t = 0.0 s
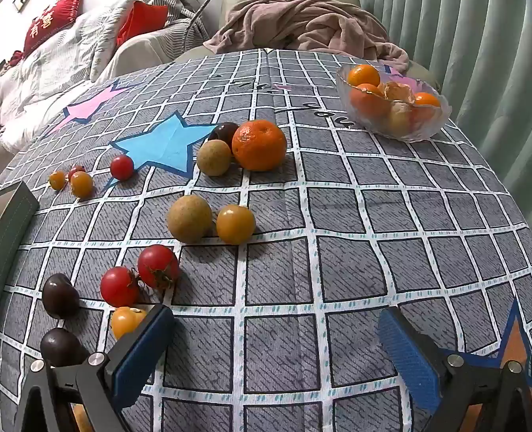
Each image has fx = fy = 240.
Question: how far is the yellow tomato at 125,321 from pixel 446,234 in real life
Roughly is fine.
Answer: 200 mm

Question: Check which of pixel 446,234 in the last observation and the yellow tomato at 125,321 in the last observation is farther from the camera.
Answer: pixel 446,234 in the last observation

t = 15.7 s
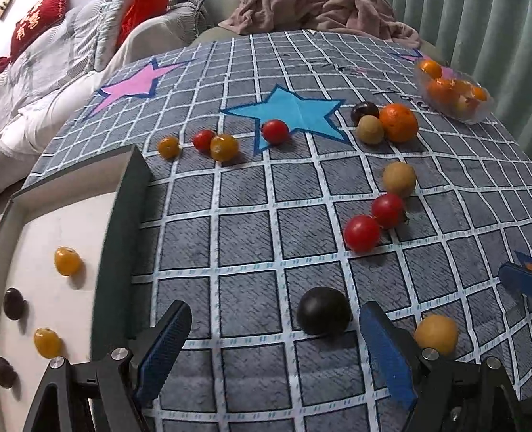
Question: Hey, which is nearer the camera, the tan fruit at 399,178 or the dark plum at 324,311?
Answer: the dark plum

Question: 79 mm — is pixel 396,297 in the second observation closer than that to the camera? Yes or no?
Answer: no

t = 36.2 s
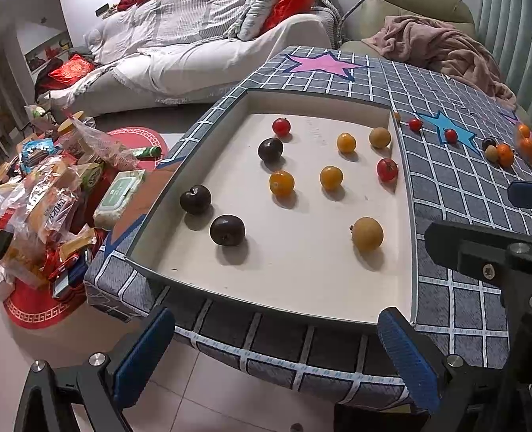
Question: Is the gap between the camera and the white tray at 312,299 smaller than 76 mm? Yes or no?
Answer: no

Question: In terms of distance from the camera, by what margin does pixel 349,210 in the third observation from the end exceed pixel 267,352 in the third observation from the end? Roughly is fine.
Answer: 54 mm

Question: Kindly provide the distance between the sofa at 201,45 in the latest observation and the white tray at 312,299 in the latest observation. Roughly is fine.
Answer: 1400 mm

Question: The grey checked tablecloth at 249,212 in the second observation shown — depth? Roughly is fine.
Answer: 165 mm

